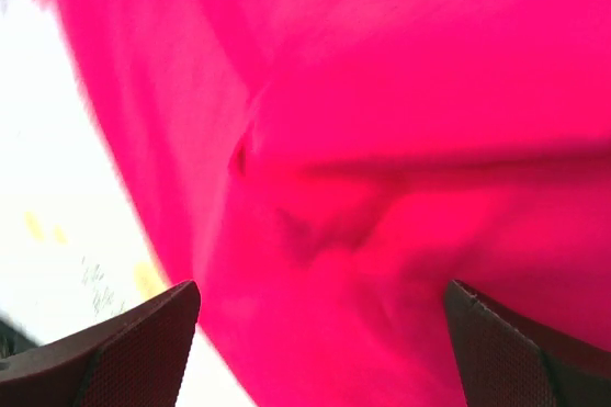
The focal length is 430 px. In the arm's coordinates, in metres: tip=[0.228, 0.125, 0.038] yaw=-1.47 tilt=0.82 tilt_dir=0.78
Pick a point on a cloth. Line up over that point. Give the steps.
Cloth: at (347, 294)
Going straight down, the gripper lands at: (356, 269)
Offset right in the picture ~ -0.004 m
Offset up in the picture ~ -0.012 m
Picture right, in the arm's axes = (cos(yaw), sin(yaw)) = (cos(-1.47), sin(-1.47)) = (0.101, -0.995)
Picture up, in the arm's axes = (-sin(yaw), cos(yaw)) = (0.995, 0.101)
Move = offset right * picture right + offset up * picture up = -0.004 * (0.101, -0.995) + (-0.012) * (0.995, 0.101) = (-0.012, 0.003) m
Target = tip + move = (0.228, 0.125) + (-0.012, 0.003) = (0.216, 0.128) m
Distance to move = sqrt((-0.012)**2 + 0.003**2) = 0.012 m
Lined up before moving (within 0.02 m)? 0.012 < 0.02, so yes
